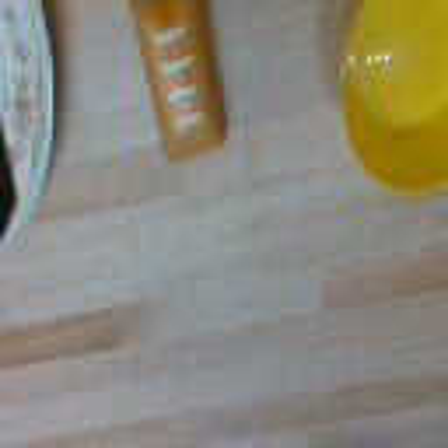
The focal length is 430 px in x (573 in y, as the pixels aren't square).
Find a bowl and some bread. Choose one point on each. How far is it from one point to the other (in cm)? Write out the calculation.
Bowl: at (400, 96), depth ≈ 33.8 cm
Bread: at (180, 75), depth ≈ 31.4 cm
Offset in the image plane ≈ 16.9 cm
Depth offset = 33.8 - 31.4 = 2.4 cm
Total distance = √(offset in the image plane² + depth offset²) = √(16.9² + 2.4²) = 17.1 cm
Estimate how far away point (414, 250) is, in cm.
38.0
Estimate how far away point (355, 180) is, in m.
0.359
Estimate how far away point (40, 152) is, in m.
0.346
